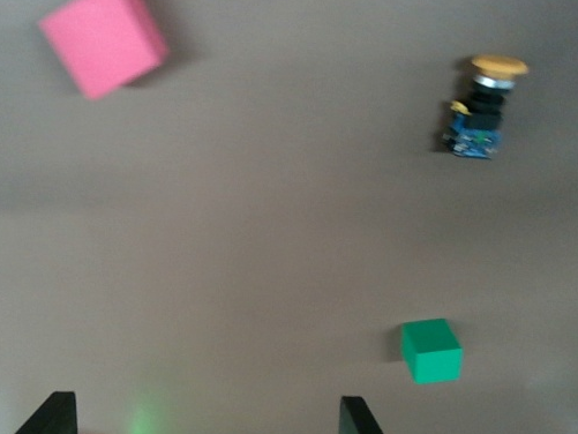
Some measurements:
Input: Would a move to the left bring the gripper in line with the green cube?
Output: no
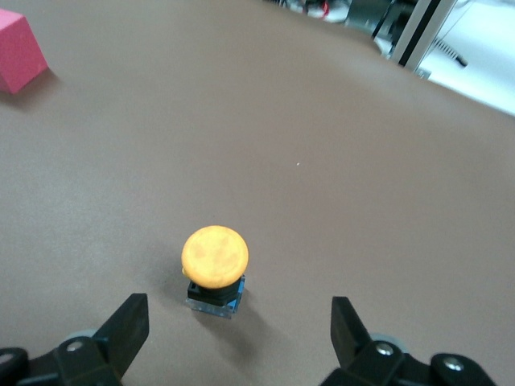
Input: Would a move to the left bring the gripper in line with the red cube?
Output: yes
